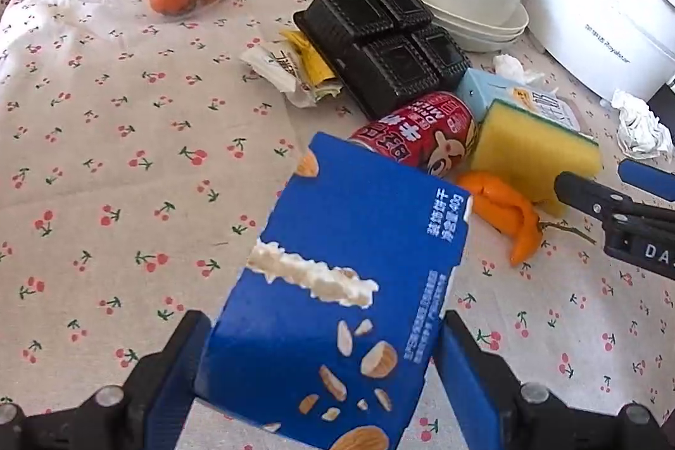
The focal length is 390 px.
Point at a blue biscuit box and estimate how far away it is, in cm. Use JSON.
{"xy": [324, 335], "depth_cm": 10.0}
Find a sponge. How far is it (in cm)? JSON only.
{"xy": [521, 147], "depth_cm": 22.0}
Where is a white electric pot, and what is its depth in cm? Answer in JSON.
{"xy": [602, 12], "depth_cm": 29.3}
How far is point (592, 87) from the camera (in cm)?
35.9
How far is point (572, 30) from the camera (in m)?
0.336
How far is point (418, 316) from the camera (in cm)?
10.3
